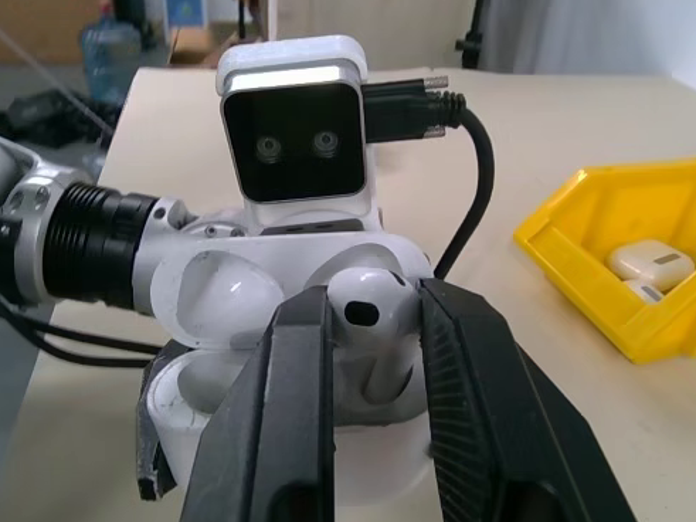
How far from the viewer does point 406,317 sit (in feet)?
0.324

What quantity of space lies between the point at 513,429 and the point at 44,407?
0.864 ft

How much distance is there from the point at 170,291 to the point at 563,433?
0.252ft

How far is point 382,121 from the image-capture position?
0.170 m

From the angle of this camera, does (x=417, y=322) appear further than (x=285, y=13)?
No

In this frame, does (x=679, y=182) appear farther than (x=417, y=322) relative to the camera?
Yes

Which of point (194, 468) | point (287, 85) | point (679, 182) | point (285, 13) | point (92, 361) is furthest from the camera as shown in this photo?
point (285, 13)

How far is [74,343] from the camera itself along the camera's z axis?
295mm

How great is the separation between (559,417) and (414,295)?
40 millimetres

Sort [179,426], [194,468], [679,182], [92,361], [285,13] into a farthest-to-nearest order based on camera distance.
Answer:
[285,13] → [679,182] → [92,361] → [179,426] → [194,468]

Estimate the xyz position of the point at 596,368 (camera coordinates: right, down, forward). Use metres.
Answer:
(0.139, 0.060, 0.314)

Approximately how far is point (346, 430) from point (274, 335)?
38 mm

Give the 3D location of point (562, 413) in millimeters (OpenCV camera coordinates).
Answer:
(25, 18, 66)

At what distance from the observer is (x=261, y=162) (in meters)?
0.164

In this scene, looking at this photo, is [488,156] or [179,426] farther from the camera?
[488,156]

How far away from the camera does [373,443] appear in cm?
10.6

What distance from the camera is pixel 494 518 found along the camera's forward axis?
0.061m

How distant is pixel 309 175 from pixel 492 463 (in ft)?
0.398

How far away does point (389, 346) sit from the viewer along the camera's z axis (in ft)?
0.325

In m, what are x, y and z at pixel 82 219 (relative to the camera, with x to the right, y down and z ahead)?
(-0.112, -0.018, 0.236)

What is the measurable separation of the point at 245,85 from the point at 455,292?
91mm

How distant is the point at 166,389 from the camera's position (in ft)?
0.346

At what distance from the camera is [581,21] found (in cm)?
106.4
